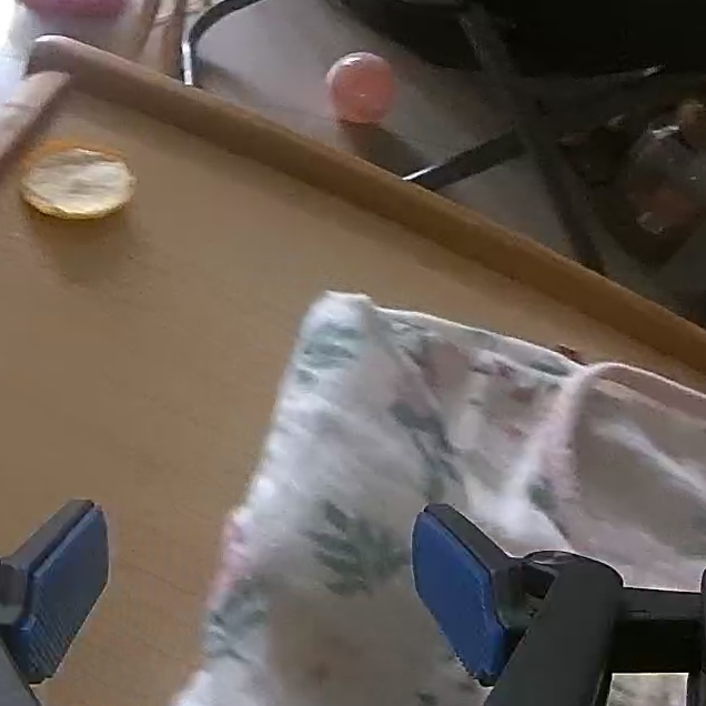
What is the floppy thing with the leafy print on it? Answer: It is a piece of white cloth with a green and pink leafy pattern.
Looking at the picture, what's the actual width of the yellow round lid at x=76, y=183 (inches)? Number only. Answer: 1.4
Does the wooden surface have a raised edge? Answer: Yes, it does.
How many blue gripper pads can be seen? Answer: There are two blue gripper pads.
